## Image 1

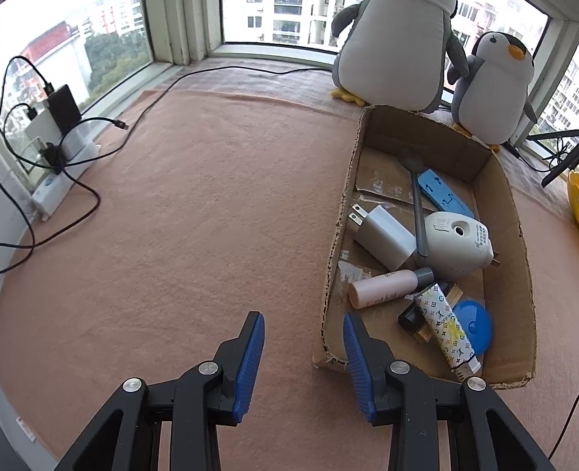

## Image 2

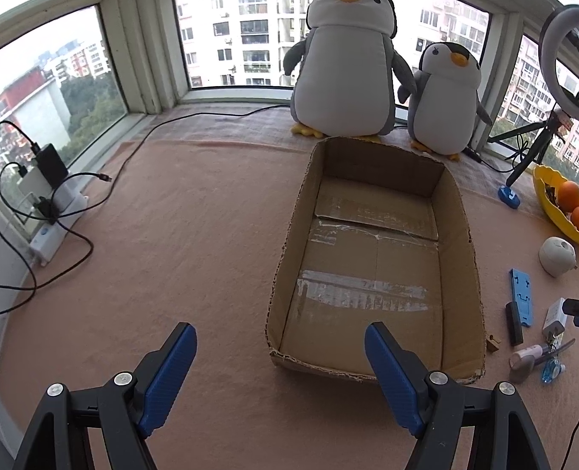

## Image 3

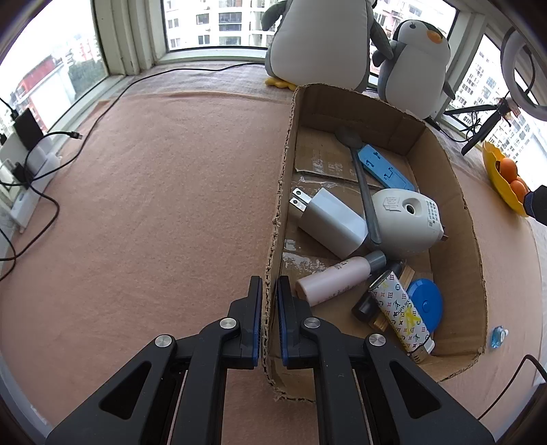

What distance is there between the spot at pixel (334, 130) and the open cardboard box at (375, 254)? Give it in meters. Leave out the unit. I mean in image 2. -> 0.23
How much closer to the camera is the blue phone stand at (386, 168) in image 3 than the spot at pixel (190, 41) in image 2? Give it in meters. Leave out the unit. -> 0.24
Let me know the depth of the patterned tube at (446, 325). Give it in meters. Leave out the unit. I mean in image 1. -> 0.15
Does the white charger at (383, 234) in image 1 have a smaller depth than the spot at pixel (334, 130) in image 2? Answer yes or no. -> yes
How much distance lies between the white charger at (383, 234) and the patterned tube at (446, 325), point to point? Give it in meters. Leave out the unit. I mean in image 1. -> 0.08
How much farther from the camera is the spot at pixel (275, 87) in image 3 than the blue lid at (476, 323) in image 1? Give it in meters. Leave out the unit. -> 0.13
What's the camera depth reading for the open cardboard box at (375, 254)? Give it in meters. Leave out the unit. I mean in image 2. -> 0.27
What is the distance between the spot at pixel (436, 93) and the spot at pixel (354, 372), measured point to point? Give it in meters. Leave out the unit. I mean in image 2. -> 0.42
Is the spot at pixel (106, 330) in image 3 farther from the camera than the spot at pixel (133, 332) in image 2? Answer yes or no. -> no
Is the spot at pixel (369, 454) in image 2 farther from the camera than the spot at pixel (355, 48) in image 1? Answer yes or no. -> no
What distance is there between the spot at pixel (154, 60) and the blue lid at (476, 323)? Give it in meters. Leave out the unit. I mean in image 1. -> 0.69
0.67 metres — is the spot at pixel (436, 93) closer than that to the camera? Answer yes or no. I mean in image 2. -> yes
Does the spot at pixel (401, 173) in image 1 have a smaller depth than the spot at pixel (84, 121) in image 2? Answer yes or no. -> yes
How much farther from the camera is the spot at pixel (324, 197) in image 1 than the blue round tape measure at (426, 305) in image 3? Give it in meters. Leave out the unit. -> 0.13
